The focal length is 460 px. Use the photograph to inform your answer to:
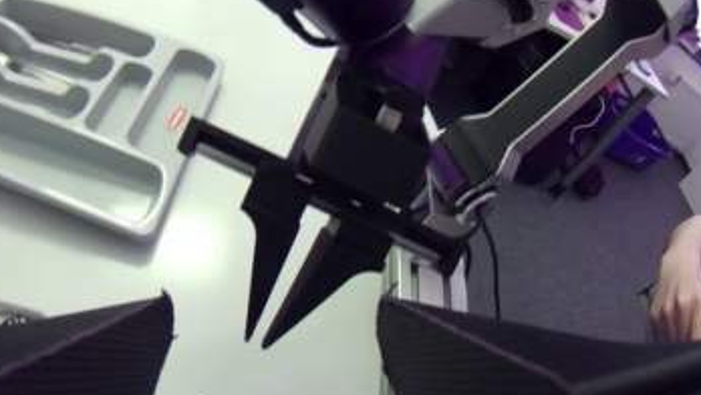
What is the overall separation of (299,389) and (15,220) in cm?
33.1

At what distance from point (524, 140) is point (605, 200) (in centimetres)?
218.2

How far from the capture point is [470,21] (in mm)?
224

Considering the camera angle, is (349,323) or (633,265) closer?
(349,323)

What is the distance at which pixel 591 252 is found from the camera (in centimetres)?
191.5

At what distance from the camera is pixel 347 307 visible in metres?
0.470

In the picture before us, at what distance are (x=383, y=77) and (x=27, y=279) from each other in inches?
14.50

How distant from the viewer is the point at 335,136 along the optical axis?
0.171 m

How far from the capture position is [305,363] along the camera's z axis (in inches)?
16.41

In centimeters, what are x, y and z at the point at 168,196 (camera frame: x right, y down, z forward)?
(-18.0, -0.1, 42.8)

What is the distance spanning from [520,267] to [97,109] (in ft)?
5.226

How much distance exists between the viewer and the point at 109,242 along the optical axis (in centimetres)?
40.4

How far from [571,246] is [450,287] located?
64.74 inches

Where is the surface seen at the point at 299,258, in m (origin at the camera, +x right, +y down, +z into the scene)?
(-0.054, 0.065, 0.480)

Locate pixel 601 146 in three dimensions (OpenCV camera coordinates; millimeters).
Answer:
(1126, -216, 1809)

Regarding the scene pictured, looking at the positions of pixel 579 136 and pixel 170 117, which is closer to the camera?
pixel 170 117

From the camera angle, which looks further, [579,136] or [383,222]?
[579,136]

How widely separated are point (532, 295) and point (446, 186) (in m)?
1.368

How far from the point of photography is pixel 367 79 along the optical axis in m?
0.213

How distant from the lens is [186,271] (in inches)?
16.62

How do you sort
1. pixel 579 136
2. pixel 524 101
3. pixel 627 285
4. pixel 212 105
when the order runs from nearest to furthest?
pixel 524 101
pixel 212 105
pixel 579 136
pixel 627 285

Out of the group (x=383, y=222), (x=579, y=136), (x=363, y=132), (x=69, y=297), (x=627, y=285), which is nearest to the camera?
(x=363, y=132)

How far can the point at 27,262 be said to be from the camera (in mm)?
354
